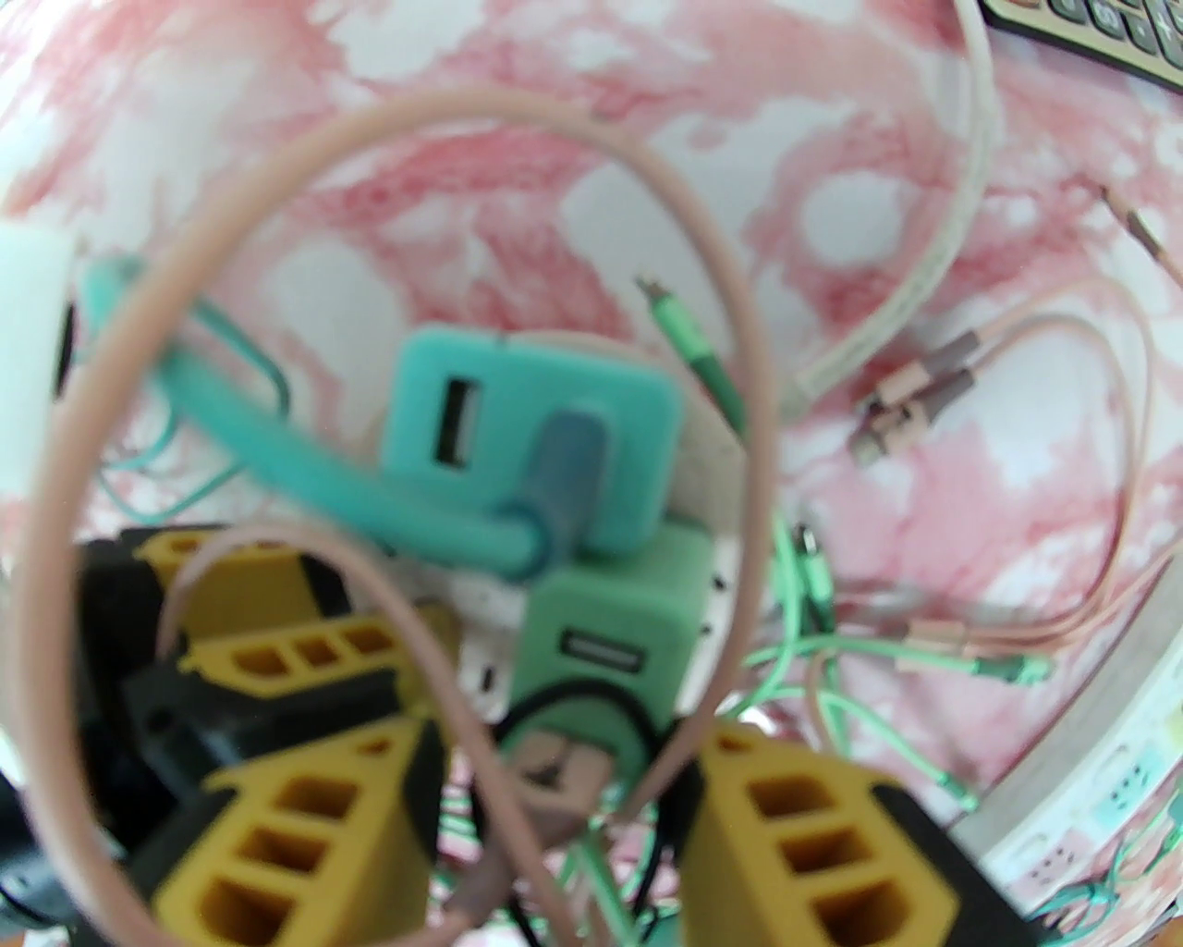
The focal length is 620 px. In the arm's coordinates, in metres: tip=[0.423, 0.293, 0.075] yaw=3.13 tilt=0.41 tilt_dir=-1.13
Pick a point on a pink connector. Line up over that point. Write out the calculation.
Pink connector: at (554, 767)
Where the gripper would land: (568, 755)
Error right in the picture ≈ 0.000 m
Error up in the picture ≈ 0.008 m
Picture right, in the arm's axes = (cos(yaw), sin(yaw)) = (cos(3.13), sin(3.13)) = (-1.000, 0.012)
Picture up, in the arm's axes = (-sin(yaw), cos(yaw)) = (-0.012, -1.000)
Move = error right * picture right + error up * picture up = 0.000 * (-1.000, 0.012) + 0.008 * (-0.012, -1.000) = (0.000, -0.008) m
New position = tip + move = (0.423, 0.293) + (0.000, -0.008) = (0.423, 0.285) m
Length of the move = sqrt(0.000^2 + (-0.008)^2) = 0.008 m
Lined up to begin with (within 0.02 m)? 0.008 < 0.02, so yes
